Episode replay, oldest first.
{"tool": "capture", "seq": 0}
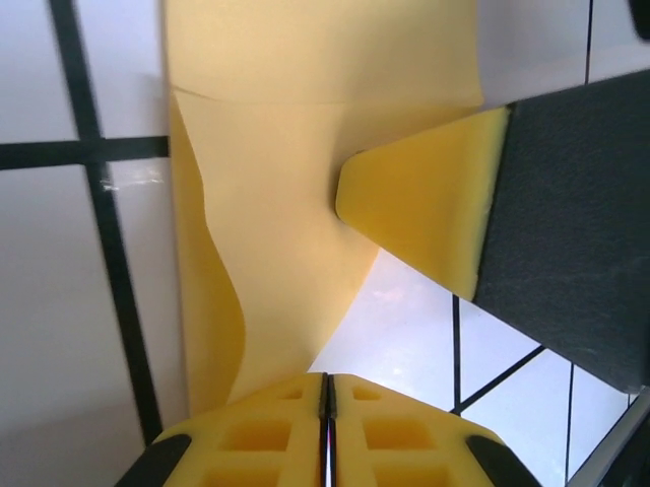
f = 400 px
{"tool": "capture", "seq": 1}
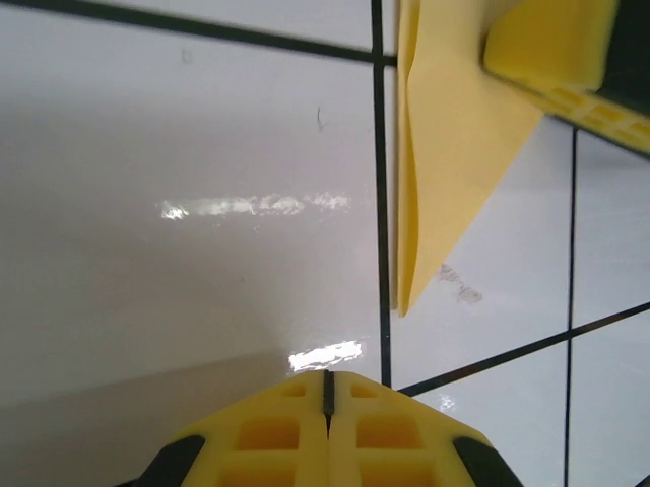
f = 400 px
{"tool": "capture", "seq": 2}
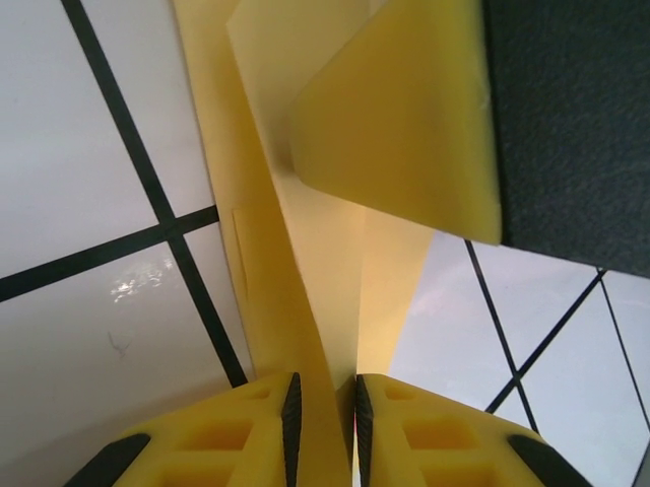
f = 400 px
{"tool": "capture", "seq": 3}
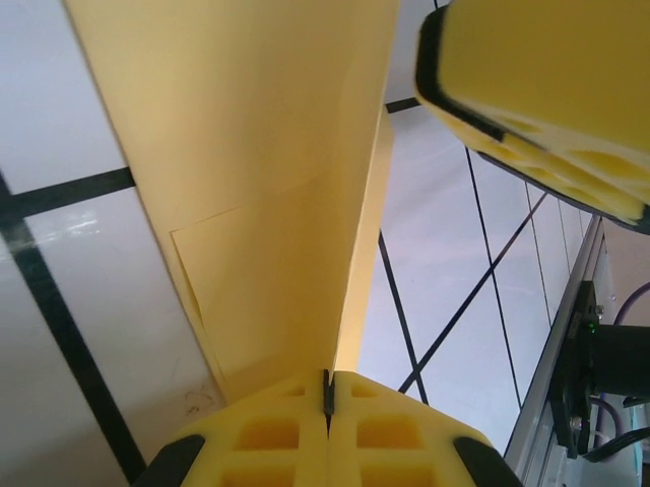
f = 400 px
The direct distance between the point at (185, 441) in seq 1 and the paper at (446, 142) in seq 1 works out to 10.9 cm.
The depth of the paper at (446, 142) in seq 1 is 12.7 cm.
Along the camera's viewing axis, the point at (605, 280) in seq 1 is 18.4 cm out.
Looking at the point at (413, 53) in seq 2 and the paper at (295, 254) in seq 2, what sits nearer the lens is the point at (413, 53) in seq 2.
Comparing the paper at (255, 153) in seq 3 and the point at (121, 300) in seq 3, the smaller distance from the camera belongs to the point at (121, 300) in seq 3.
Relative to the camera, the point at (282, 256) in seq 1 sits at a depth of 10.2 cm.
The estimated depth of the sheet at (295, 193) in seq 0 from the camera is 9.3 cm.
